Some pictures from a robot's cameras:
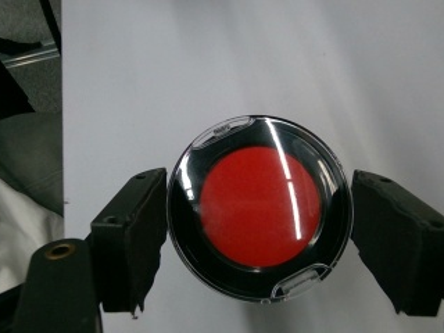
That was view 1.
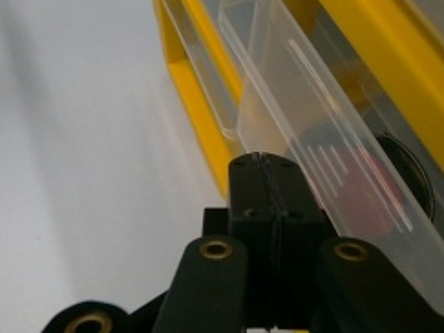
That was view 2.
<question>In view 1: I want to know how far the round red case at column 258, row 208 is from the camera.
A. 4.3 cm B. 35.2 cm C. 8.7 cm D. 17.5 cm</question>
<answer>C</answer>
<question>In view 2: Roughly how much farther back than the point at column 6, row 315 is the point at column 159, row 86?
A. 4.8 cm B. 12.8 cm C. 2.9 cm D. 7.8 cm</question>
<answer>D</answer>
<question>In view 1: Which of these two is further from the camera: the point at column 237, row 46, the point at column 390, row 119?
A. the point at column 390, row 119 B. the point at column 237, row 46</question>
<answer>B</answer>
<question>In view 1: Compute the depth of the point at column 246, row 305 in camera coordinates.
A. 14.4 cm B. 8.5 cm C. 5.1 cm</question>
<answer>A</answer>
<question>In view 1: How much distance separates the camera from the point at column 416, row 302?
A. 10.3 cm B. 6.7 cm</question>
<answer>B</answer>
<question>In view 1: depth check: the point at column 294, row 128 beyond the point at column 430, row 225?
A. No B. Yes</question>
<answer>B</answer>
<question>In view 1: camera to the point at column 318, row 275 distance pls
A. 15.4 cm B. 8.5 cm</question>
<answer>B</answer>
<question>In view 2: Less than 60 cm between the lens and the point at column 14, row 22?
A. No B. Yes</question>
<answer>B</answer>
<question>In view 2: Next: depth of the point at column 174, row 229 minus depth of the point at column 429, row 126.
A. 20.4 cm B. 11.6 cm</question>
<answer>A</answer>
